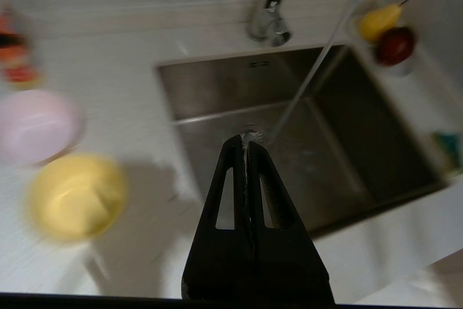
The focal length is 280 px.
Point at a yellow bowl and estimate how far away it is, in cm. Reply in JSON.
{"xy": [78, 190], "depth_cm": 43.3}
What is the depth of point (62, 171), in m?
0.426
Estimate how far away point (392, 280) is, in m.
0.437
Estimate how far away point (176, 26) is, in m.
0.642
